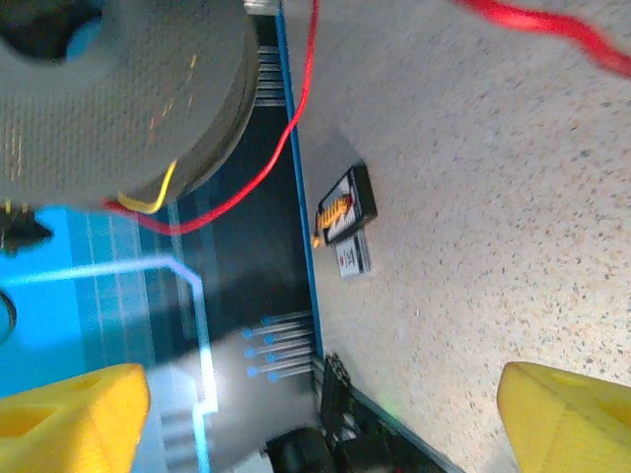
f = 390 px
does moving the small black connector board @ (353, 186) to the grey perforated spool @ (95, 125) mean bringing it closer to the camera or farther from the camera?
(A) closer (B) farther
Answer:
A
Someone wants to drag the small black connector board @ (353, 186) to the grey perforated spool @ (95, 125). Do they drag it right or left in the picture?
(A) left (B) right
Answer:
A
